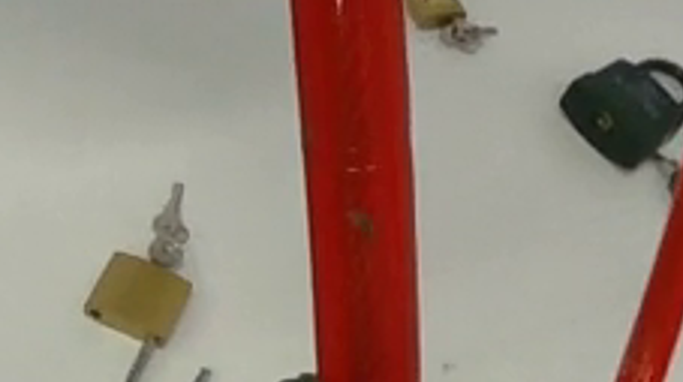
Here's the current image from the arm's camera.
Operator: How far into the scene is the black padlock @ (x=630, y=106), counting from the camera, in millimeters?
Robot: 631 millimeters.
Operator: For a 26 millimeters opening, is the black padlock @ (x=630, y=106) narrow enough?
Robot: No.
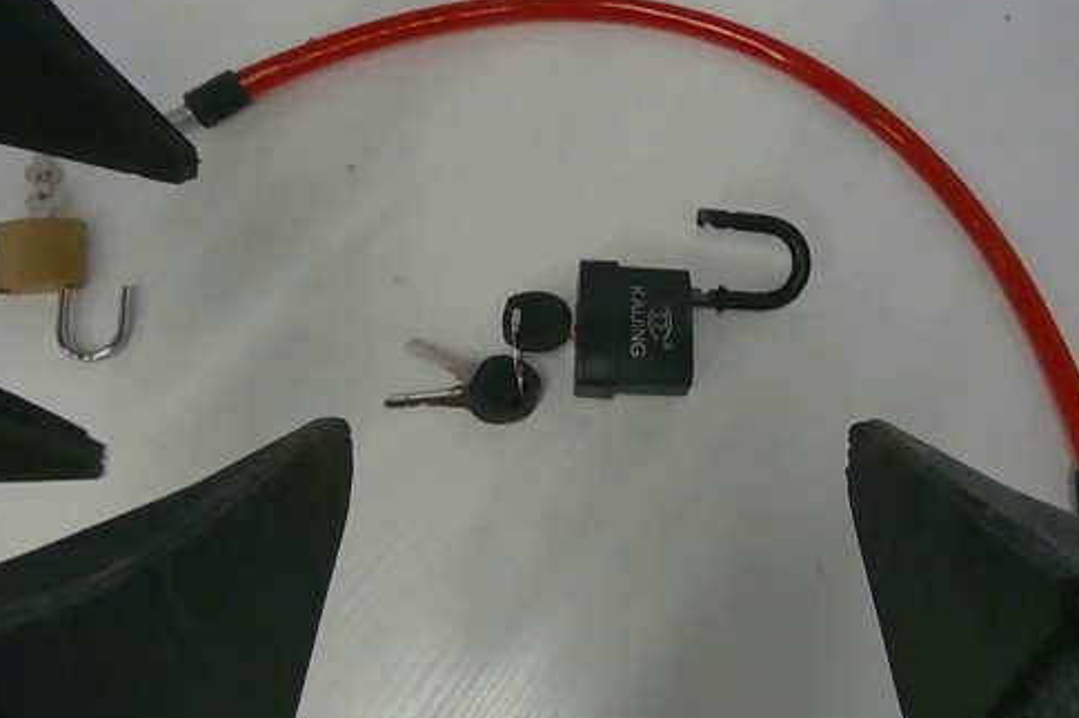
Operator: How far into the scene is the black padlock @ (x=630, y=312), counting from the camera, in millimeters?
Robot: 355 millimeters.
Operator: For a 10 millimeters opening, is the key @ (x=537, y=323) narrow enough?
Robot: No.
